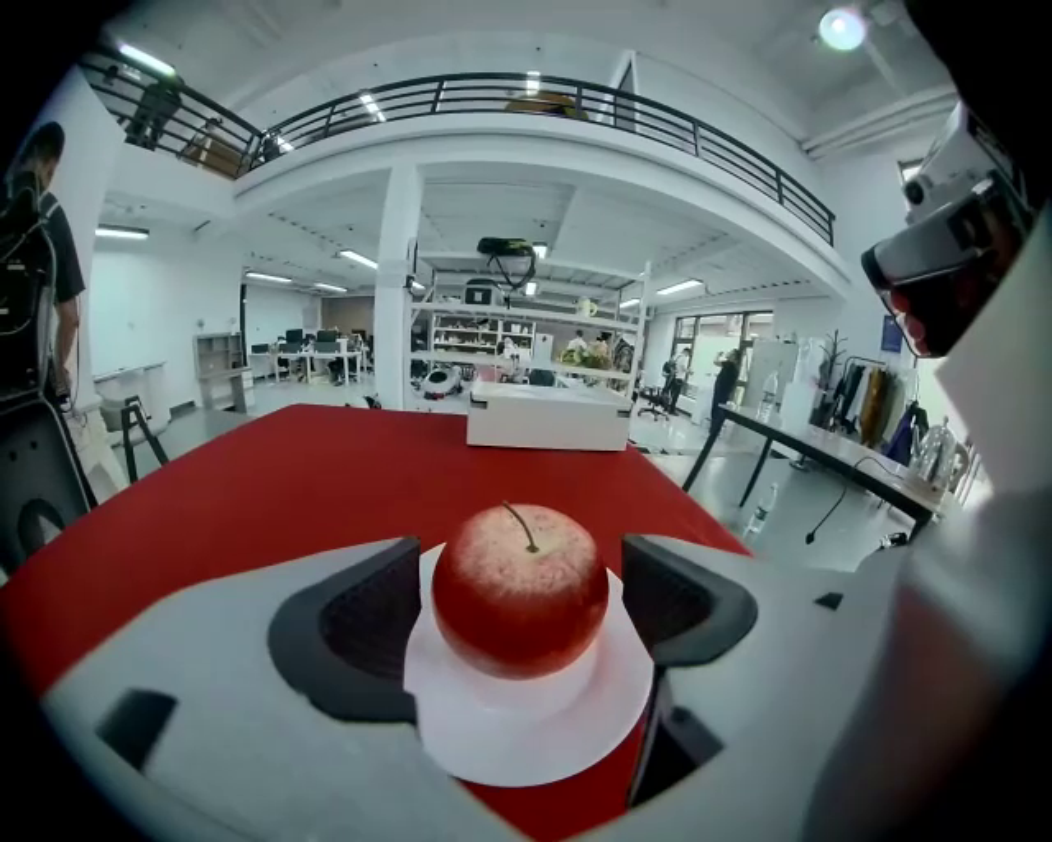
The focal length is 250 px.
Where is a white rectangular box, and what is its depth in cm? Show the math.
Location: (505, 413)
Edges: (469, 414), (629, 420)
Span in pixels = sqrt((629 - 469)^2 + (420 - 414)^2) = 160 px
Actual span ≈ 24.0 cm
Distance from the camera = focal length * actual span / span in pixels = 250 * 24.0 / 160 = 37.5 cm
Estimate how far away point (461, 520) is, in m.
0.209
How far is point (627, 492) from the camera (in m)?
0.271
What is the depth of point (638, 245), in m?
3.119
